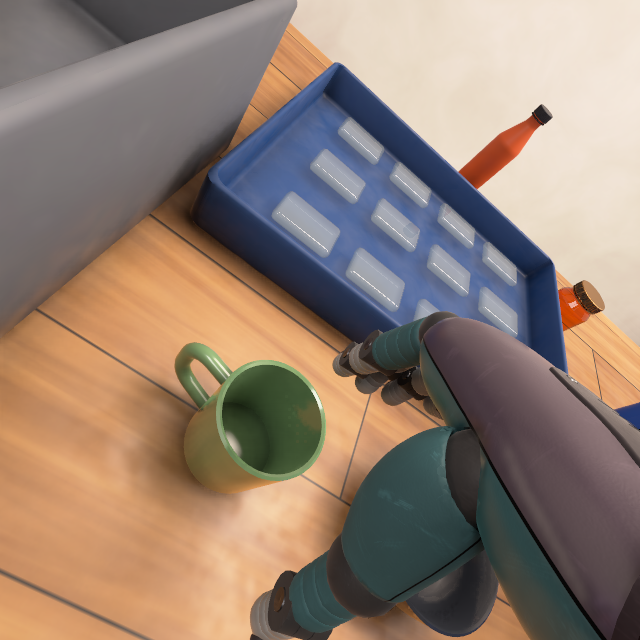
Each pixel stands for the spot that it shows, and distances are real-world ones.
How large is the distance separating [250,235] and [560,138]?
88.60 inches

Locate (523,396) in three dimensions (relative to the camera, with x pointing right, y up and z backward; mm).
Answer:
(45, -17, -89)

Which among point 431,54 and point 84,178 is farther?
point 431,54

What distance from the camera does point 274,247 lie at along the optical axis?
0.37m

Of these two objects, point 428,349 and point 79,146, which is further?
point 79,146

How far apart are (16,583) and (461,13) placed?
92.66 inches

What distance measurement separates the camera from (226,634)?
0.821 feet

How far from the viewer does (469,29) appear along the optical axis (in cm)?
184.3

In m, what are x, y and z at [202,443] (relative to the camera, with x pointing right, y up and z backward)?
(-0.073, -0.077, -0.250)

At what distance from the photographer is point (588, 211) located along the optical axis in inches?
87.17

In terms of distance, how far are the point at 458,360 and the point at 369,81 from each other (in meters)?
2.39

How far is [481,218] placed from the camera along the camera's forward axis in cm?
69.5

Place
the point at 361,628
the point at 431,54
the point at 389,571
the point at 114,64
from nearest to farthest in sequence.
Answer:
1. the point at 389,571
2. the point at 114,64
3. the point at 361,628
4. the point at 431,54

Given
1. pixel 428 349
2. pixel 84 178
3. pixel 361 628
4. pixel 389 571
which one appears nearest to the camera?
pixel 389 571

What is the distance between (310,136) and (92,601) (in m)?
0.55

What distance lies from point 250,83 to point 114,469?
0.34m

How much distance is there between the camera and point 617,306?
8.346 ft

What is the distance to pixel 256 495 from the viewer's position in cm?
30.0

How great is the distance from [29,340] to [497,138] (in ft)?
2.31

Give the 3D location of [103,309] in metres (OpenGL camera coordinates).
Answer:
(-0.163, 0.008, -0.302)

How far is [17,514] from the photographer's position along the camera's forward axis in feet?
0.73

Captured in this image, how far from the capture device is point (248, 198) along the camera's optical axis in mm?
433
